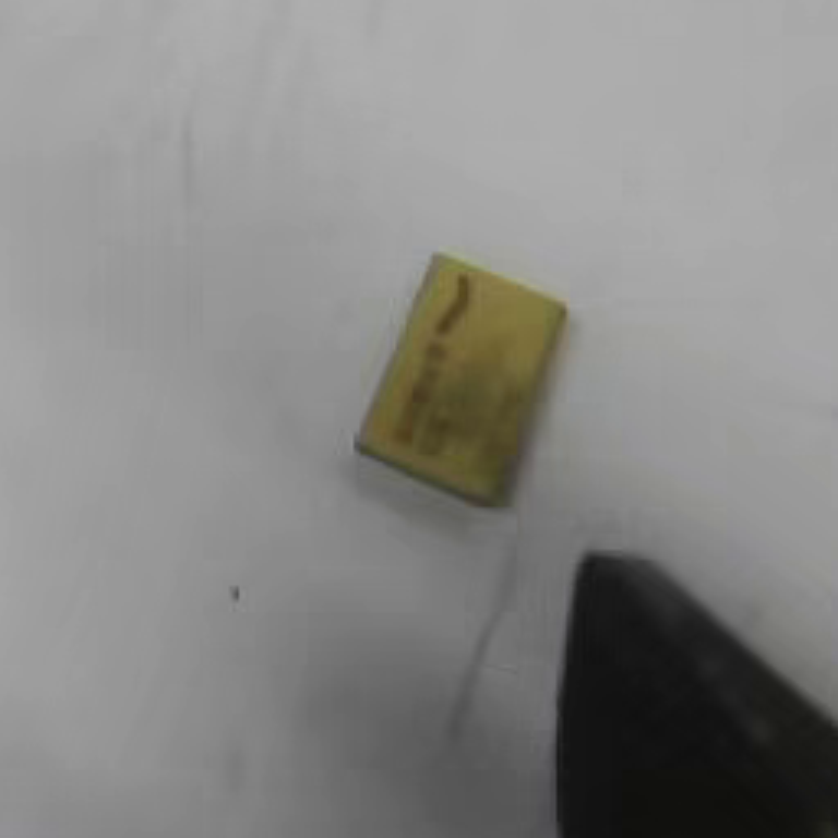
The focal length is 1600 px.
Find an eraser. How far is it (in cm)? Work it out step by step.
Position in the image: (463, 378)
Endpoints: (427, 483), (511, 280)
Apparent span = √((511 - 427)² + (483 - 280)²) = 220 px
Actual span ≈ 3.2 cm
Depth = focal length × actual span / apparent span = 1600 × 3.2 / 220 = 23.3 cm
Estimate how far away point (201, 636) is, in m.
0.236
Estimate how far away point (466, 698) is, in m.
0.230
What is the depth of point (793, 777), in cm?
8.6
